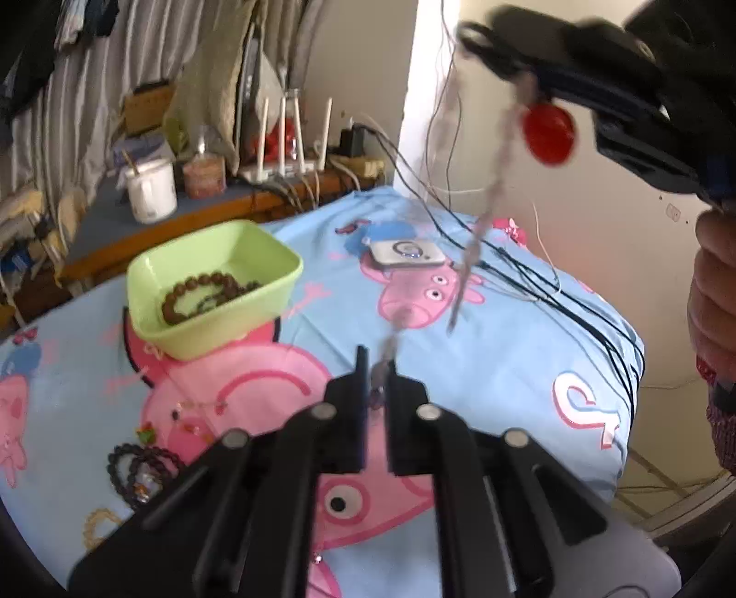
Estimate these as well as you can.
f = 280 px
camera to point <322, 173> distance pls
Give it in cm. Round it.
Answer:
55
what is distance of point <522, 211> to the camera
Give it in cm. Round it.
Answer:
54
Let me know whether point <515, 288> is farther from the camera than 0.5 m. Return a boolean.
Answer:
false
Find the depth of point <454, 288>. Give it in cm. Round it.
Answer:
34
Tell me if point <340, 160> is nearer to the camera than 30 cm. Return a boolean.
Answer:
false
